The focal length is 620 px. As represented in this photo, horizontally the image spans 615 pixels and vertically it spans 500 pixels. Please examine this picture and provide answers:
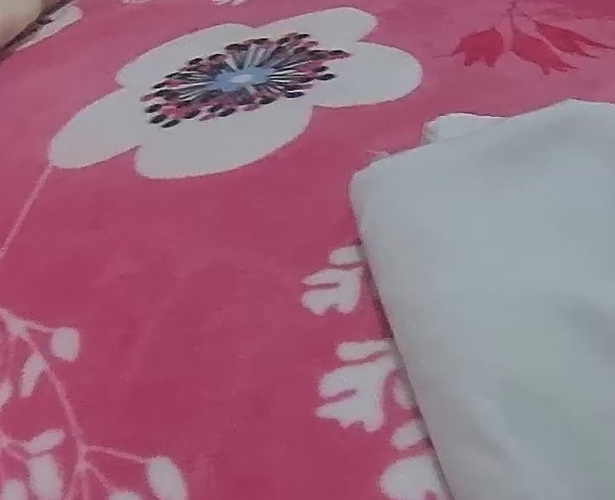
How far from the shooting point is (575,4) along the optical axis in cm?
52.4

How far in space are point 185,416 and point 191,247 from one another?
0.308 ft

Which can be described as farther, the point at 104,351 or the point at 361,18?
the point at 361,18

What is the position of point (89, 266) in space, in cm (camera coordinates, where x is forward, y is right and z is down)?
(27.2, -10.0, 0.4)

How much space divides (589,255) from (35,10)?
65.2 centimetres

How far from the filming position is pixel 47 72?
1.668ft

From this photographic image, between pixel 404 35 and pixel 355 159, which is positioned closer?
pixel 355 159

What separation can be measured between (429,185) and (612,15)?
1.385ft

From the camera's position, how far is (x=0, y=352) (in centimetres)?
23.4

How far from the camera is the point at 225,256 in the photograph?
0.849 feet

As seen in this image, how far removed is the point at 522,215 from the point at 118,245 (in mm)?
180

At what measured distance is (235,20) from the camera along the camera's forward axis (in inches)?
20.48

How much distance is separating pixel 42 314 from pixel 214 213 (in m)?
0.091

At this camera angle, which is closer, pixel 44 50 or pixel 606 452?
pixel 606 452

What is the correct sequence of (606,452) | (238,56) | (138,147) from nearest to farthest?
(606,452)
(138,147)
(238,56)

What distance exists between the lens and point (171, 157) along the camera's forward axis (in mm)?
343

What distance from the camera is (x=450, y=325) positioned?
0.173m

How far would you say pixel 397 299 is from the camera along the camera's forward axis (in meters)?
0.193

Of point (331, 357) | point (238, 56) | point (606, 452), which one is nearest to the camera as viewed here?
point (606, 452)

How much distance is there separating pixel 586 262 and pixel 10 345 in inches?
8.78

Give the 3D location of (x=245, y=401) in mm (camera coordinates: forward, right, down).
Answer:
(194, -20, 48)

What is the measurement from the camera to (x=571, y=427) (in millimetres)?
142

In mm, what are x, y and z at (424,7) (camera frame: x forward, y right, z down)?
(509, 93, -215)
